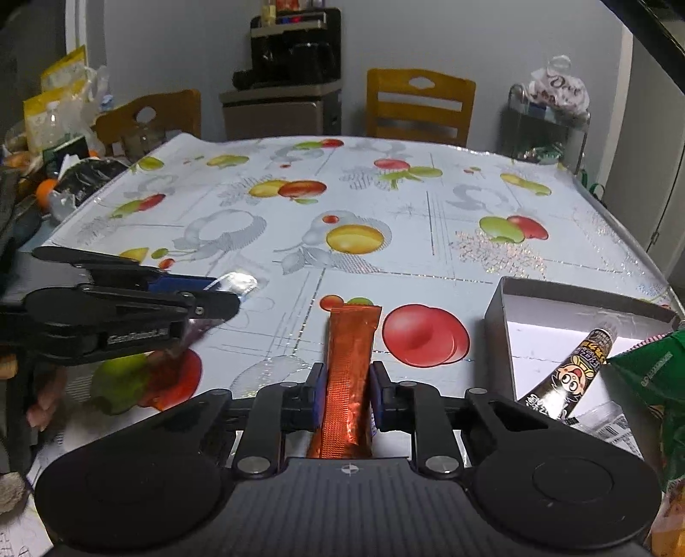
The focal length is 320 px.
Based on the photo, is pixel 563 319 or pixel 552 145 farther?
pixel 552 145

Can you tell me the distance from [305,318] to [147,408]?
0.126 metres

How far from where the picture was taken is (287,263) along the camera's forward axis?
0.886 ft

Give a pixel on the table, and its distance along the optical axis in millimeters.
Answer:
(299,243), 295 millimeters

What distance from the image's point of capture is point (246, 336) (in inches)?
8.19

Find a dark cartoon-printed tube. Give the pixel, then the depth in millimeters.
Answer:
(569, 372), 158 millimeters

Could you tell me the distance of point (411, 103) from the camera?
1082 millimetres

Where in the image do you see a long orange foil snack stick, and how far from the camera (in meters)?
(349, 355), 0.153 meters

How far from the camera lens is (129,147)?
0.496m

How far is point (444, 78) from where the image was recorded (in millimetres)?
990

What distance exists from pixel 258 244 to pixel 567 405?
11.21 inches

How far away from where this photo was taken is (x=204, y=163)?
19.95 inches

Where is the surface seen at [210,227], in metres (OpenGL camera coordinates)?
(-0.153, 0.073, -0.323)

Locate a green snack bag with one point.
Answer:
(650,364)

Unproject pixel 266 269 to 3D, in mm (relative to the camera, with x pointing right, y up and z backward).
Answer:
(-71, 21, -264)

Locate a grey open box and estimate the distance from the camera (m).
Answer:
(496, 321), 0.181 m

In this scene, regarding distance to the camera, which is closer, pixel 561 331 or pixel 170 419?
pixel 170 419

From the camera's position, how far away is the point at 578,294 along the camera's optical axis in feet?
0.622

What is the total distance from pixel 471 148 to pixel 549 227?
1.149 m

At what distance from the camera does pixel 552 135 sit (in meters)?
1.051

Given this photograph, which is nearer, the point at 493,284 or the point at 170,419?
the point at 170,419

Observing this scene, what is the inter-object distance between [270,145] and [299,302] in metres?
0.458
